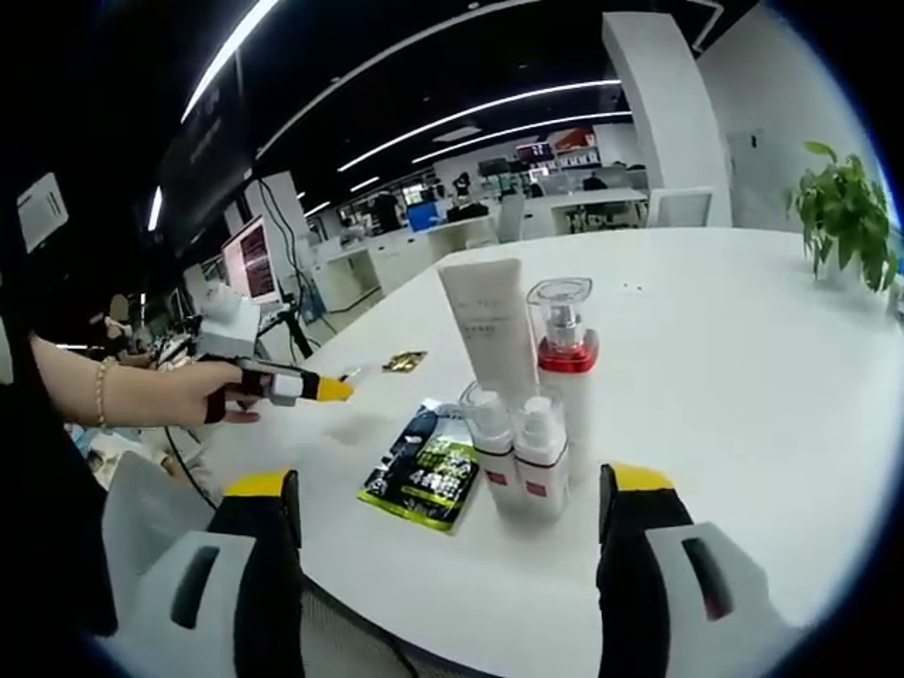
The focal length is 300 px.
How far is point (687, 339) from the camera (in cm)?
32.1
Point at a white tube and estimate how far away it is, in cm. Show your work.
Position in the image: (490, 329)
Endpoints: (462, 338), (531, 328)
Size in the image = √((531 - 462)² + (338 - 328)²) = 70 px
Real size ≈ 5.1 cm
Depth = focal length × real size / size in the image = 300 × 5.1 / 70 = 21.9 cm
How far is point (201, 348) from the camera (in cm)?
23.0
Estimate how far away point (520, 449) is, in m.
0.17
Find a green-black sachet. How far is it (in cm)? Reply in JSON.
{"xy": [421, 472], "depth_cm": 28.4}
